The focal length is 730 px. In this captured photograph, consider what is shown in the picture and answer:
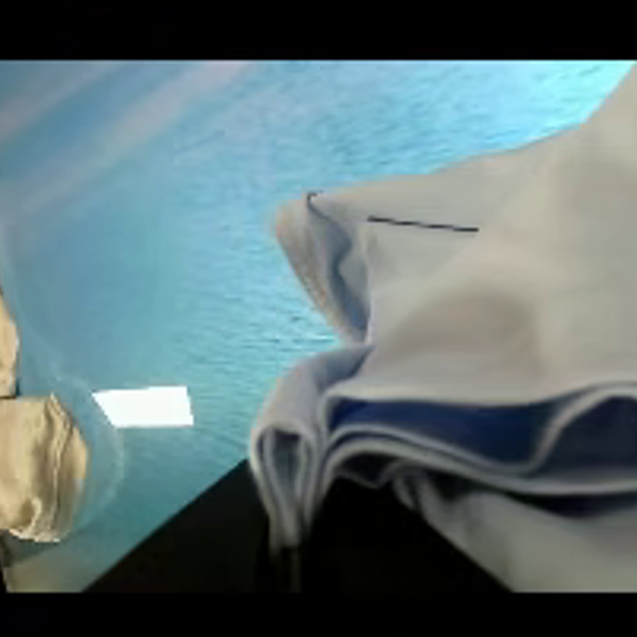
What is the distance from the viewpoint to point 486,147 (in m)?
0.35

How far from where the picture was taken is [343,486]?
0.14m

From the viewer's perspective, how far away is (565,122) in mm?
323

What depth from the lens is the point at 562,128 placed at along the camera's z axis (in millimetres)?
323

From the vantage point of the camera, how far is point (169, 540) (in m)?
0.11

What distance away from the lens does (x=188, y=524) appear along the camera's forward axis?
11.8 centimetres

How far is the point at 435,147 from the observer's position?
14.28 inches

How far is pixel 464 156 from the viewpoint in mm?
354

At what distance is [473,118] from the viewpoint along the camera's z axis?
34.9cm
